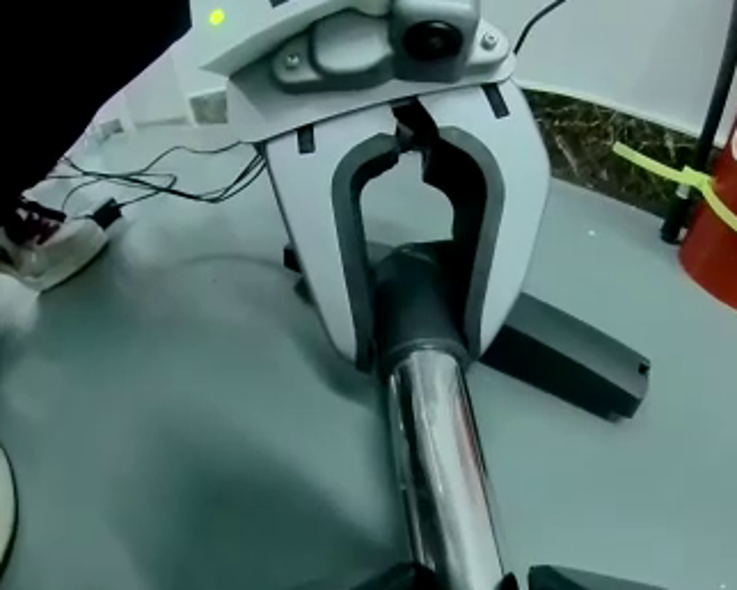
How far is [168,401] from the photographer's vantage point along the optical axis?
23.0cm

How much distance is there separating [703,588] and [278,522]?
22.0cm

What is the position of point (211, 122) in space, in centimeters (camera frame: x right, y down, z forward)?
(-44.0, -48.2, 97.1)

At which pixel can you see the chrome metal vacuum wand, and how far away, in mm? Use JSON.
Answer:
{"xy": [442, 474], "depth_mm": 95}

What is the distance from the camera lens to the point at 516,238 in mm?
140

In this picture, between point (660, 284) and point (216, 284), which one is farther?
point (216, 284)

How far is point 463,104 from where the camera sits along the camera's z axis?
13.9 cm

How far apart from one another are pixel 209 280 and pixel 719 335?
449mm

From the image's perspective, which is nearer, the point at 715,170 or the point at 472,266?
the point at 472,266

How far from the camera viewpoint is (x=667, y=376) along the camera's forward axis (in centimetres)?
16.9

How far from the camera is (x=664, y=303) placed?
222mm

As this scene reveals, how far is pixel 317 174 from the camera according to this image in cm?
14.2

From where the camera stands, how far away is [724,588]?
0.07m

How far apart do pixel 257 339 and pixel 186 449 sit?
3.52 inches

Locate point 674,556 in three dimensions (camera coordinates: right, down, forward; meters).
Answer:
(0.141, 0.119, 0.088)

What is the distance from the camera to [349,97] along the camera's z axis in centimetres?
13.8

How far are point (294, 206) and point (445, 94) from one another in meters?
0.07
